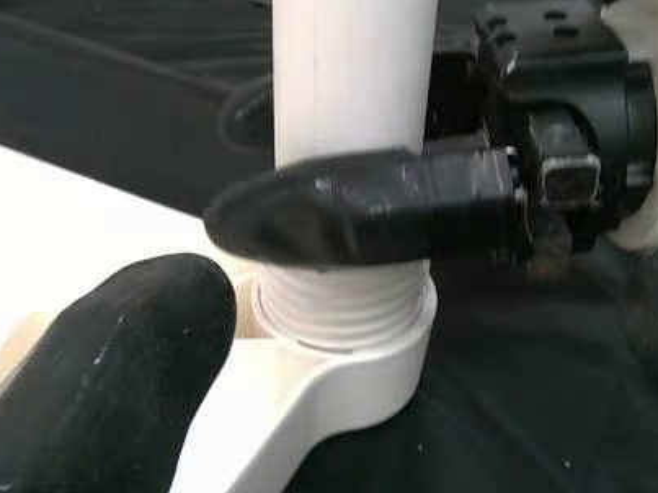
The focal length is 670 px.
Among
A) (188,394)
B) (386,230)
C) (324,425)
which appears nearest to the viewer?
(188,394)

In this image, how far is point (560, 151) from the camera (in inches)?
5.68

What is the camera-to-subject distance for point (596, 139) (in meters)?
0.15

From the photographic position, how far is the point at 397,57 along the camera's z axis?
0.15 m

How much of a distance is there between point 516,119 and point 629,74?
28 mm

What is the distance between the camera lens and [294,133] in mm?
166

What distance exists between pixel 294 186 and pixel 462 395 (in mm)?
115

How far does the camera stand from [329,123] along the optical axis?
6.27 inches

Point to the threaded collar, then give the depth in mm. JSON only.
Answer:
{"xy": [335, 307], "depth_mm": 188}

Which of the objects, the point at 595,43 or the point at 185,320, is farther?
the point at 595,43

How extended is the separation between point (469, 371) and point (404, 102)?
117 mm

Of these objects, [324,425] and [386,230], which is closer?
[386,230]

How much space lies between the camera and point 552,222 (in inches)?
5.85

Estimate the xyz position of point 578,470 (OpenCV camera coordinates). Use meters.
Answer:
(0.079, 0.071, 0.207)

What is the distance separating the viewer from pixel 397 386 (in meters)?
0.21

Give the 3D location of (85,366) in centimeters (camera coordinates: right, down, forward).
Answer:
(-2.4, 1.2, 6.8)

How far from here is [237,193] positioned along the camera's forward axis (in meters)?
0.16

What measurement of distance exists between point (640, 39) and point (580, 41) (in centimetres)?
1.4
